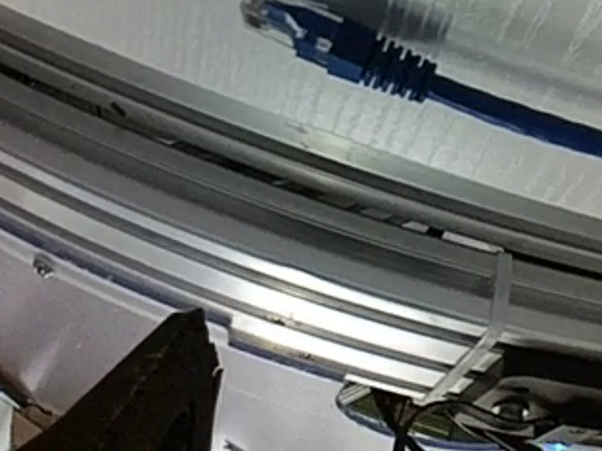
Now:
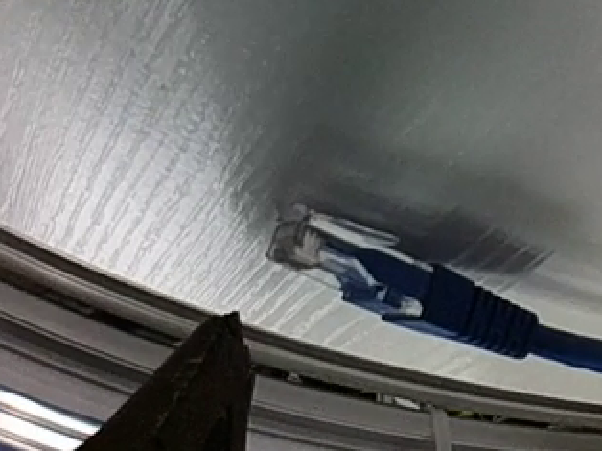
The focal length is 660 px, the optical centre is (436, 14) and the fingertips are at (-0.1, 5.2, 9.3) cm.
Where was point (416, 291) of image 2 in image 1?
[328, 34]
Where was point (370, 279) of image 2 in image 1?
[298, 28]
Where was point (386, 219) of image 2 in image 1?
out of view
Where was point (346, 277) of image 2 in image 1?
[288, 32]
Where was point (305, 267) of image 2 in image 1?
[261, 26]
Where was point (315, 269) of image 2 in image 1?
[269, 28]
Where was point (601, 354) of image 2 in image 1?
[518, 115]
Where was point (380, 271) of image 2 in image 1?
[304, 21]
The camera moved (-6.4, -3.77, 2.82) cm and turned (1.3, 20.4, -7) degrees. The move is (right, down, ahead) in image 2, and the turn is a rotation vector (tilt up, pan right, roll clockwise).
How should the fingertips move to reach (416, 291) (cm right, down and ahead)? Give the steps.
Same point in image 1: (328, 34)
Lens distortion: large, but it has little effect on this depth
Without the rotation = (328, 34) rotated by (-1.3, -20.4, 7) degrees = (57, 22)
Parallax in x = 57 - 416 = -359 px
Pixels from centre = 57 - 436 = -379 px
Depth = (focal length * move right - pixels from centre * move ahead) / parallax = (660 * (-6.4) - (-379) * 2.82) / (-359) = (-4224 - (-1068.78)) / (-359) = -3155.22 / (-359) = 8.8 cm
Right of the camera ~ -0.3 cm
Down from the camera ~ 3.9 cm
From the fingertips = (right, down, depth) - fingertips = (-0.3, 3.9, 8.8) - (-0.1, 5.2, 9.3) = (-0.2, -1.3, -0.5) cm
Between the fingers? maybe
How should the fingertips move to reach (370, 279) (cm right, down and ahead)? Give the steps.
Same point in image 1: (298, 28)
Lens distortion: large, but it has little effect on this depth
Without the rotation = (298, 28) rotated by (-1.3, -20.4, 7) degrees = (19, 11)
Parallax in x = 19 - 370 = -351 px
Pixels from centre = 19 - 436 = -417 px
Depth = (focal length * move right - pixels from centre * move ahead) / parallax = (660 * (-6.4) - (-417) * 2.82) / (-351) = (-4224 - (-1175.94)) / (-351) = -3048.06 / (-351) = 8.7 cm
Right of the camera ~ -0.9 cm
Down from the camera ~ 3.7 cm
From the fingertips = (right, down, depth) - fingertips = (-0.9, 3.7, 8.7) - (-0.1, 5.2, 9.3) = (-0.8, -1.5, -0.6) cm
Between the fingers? maybe
